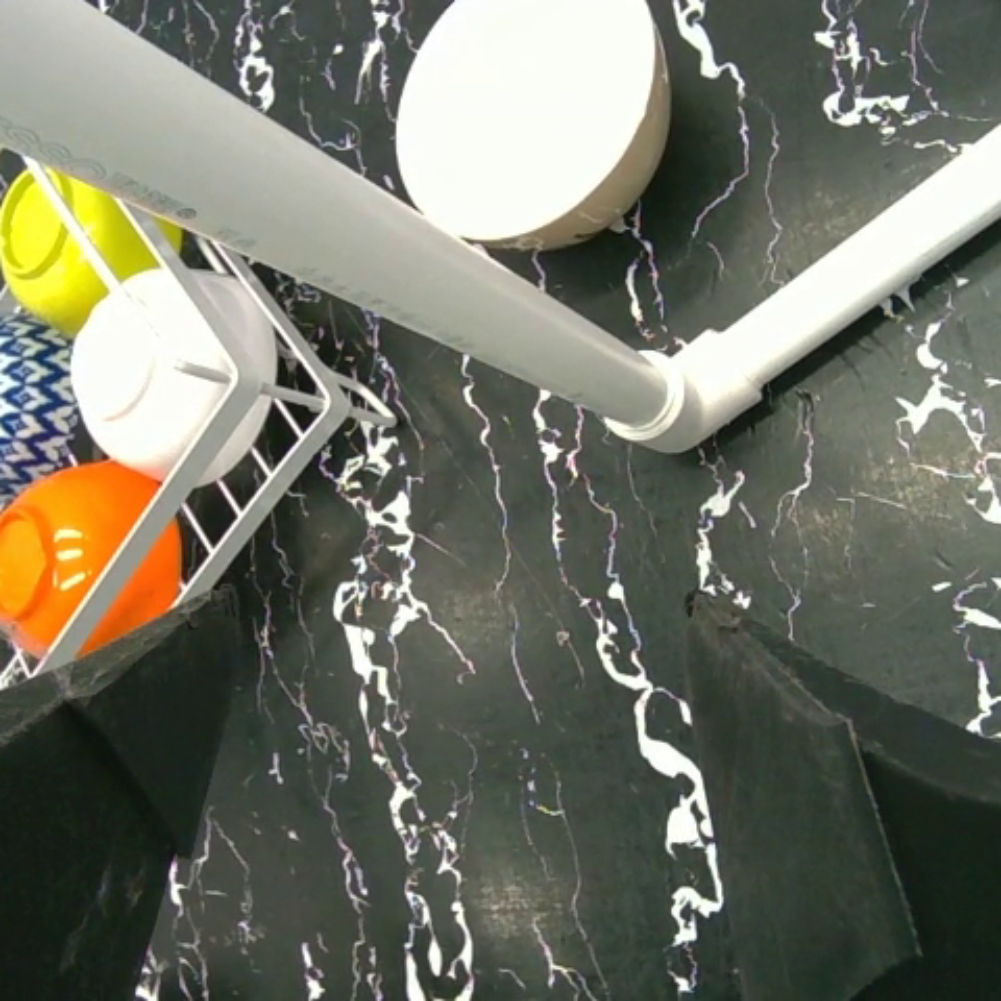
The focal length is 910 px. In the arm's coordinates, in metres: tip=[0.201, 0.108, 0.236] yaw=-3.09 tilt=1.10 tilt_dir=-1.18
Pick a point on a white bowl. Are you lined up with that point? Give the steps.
White bowl: pixel (534, 113)
Spot straight below the gripper: (807, 618)
Offset right in the picture ≈ -0.079 m
Offset up in the picture ≈ 0.198 m
Picture right, in the arm's axes = (cos(yaw), sin(yaw)) = (cos(-3.09), sin(-3.09)) = (-0.999, -0.052)
Picture up, in the arm's axes = (-sin(yaw), cos(yaw)) = (0.052, -0.999)
Move = offset right × picture right + offset up × picture up = -0.079 × (-0.999, -0.052) + 0.198 × (0.052, -0.999) = (0.089, -0.194) m
Goal = tip + move = (0.201, 0.108) + (0.089, -0.194) = (0.290, -0.086) m
Length of the move = √(0.089² + (-0.194)²) = 0.213 m
Lined up (within 0.02 m)? 0.213 ≥ 0.02, so no
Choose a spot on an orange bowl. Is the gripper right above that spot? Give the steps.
Orange bowl: pixel (49, 543)
Spot straight below the gripper: (807, 618)
Offset right in the picture ≈ -0.324 m
Offset up in the picture ≈ 0.039 m
Picture right, in the arm's axes = (cos(yaw), sin(yaw)) = (cos(-3.09), sin(-3.09)) = (-0.999, -0.052)
Picture up, in the arm's axes = (-sin(yaw), cos(yaw)) = (0.052, -0.999)
Move = offset right × picture right + offset up × picture up = -0.324 × (-0.999, -0.052) + 0.039 × (0.052, -0.999) = (0.326, -0.022) m
Goal = tip + move = (0.201, 0.108) + (0.326, -0.022) = (0.527, 0.086) m
Length of the move = √(0.326² + (-0.022)²) = 0.327 m
Lined up (within 0.02 m)? 0.327 ≥ 0.02, so no
